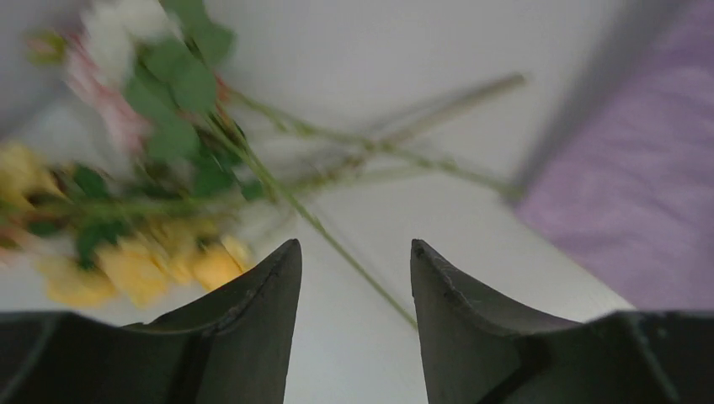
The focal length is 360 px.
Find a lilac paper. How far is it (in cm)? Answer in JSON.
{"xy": [618, 202], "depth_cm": 30.8}
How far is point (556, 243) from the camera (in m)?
0.31
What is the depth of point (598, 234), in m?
0.31
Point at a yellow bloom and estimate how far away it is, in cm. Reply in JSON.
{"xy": [80, 288], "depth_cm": 30.8}
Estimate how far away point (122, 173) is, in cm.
34.4
